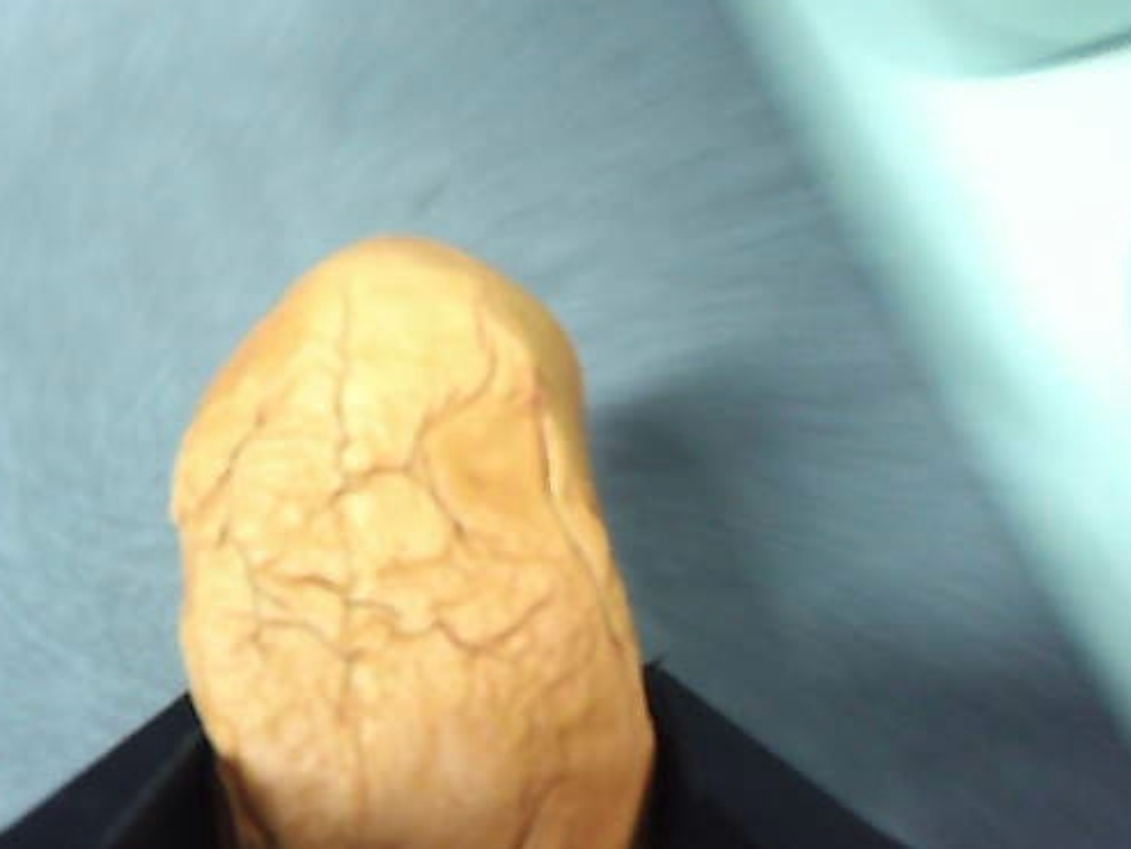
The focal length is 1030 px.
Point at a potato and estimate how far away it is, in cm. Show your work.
Position in the image: (409, 641)
Edges: (189, 672), (622, 591)
Apparent span = √((622 - 189)² + (672 - 591)²) = 441 px
Actual span ≈ 4.3 cm
Depth = focal length × actual span / apparent span = 1030 × 4.3 / 441 = 10.0 cm
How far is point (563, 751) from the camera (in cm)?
9.6
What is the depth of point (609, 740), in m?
0.10
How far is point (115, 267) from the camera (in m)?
0.22
